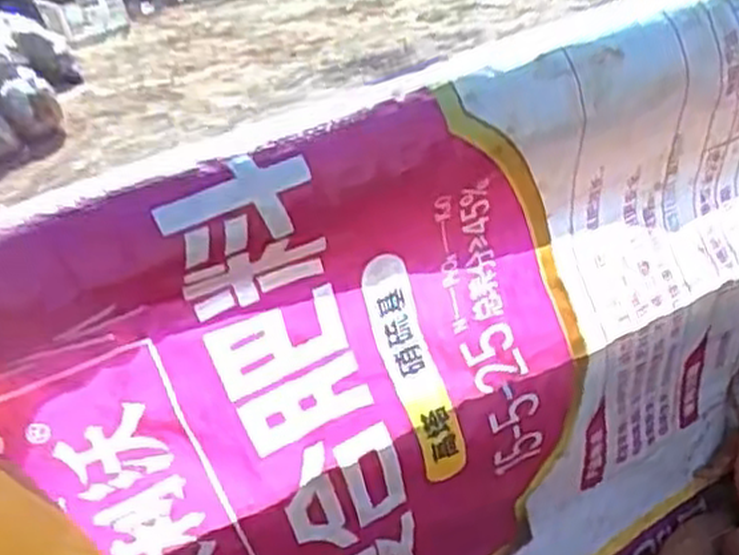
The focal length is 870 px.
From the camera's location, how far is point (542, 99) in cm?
42.0

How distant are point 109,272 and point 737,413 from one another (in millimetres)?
467

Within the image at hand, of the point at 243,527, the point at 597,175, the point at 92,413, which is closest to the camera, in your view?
the point at 92,413

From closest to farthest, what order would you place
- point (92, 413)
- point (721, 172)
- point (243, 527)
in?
point (92, 413), point (243, 527), point (721, 172)

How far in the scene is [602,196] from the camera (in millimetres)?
479

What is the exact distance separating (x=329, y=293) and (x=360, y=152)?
0.069 m

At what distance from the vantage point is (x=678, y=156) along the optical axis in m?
0.492

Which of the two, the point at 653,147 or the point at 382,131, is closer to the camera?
the point at 382,131

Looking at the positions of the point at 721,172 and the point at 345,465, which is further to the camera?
the point at 721,172

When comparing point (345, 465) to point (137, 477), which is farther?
point (345, 465)

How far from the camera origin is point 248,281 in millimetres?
393

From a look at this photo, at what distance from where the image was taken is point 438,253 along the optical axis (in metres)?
0.439

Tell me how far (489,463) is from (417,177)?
0.582 ft

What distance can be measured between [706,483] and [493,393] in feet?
0.891

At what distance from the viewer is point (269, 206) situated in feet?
1.227

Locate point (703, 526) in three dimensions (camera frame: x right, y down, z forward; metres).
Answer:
(0.251, 0.186, 0.611)

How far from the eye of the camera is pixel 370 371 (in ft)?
1.447

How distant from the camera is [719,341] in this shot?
1.860ft

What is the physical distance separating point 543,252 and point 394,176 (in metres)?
0.114

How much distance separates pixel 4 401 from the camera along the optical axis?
14.50 inches

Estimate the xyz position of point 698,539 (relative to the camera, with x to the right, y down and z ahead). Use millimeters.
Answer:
(242, 192, 598)

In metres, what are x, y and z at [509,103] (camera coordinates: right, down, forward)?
(0.066, -0.080, 0.414)

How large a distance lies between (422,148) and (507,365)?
0.139m
